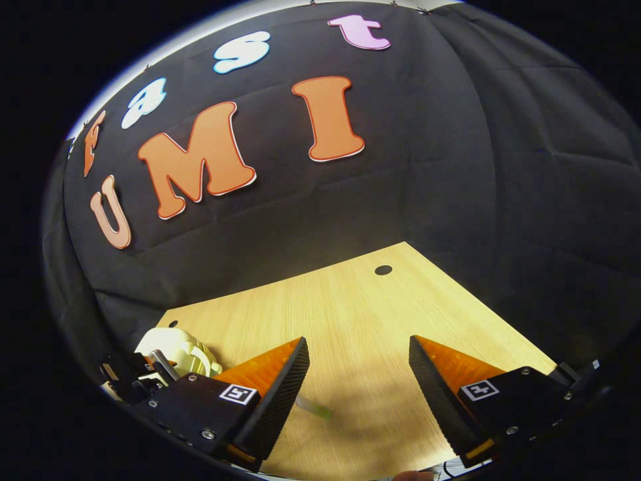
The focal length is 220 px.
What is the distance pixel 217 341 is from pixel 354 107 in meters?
0.839

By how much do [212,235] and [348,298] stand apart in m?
0.465

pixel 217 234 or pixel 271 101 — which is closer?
pixel 271 101

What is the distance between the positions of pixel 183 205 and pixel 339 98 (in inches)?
22.19

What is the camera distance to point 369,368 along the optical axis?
1.048ft

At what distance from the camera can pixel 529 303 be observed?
43.1 cm

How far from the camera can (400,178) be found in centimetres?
61.1

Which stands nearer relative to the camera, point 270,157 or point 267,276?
point 270,157

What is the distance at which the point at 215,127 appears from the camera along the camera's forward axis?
457mm

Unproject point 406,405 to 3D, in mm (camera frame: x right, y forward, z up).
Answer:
(120, 217, -296)

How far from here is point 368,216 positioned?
666 mm

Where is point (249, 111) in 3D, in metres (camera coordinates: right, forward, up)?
(-0.207, 0.453, 0.390)

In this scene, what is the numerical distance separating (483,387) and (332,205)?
61.4 cm

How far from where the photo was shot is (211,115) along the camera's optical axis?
43.5 centimetres

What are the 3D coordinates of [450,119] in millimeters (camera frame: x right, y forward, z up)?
(393, 485, 452)

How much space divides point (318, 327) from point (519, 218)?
0.659 m

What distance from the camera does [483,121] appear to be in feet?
1.255

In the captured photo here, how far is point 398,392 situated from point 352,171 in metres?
0.614

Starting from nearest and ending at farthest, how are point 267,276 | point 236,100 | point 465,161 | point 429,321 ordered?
point 429,321 → point 236,100 → point 465,161 → point 267,276

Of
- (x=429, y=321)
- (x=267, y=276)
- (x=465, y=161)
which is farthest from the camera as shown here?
(x=267, y=276)

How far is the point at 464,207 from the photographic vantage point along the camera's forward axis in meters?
0.575

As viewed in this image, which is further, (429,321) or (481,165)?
(481,165)

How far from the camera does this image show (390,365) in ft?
1.016
